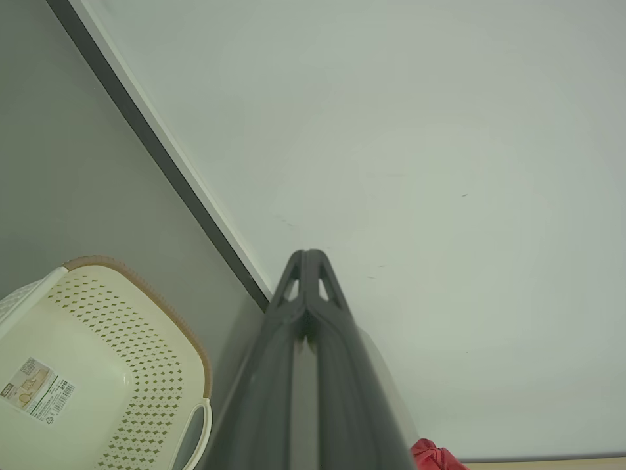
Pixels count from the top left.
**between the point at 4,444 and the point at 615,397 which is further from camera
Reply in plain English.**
The point at 615,397 is more distant.

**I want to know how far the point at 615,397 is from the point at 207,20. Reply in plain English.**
My estimate is 144 cm.

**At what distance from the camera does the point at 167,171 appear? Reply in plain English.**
Roughly 68 cm from the viewpoint.

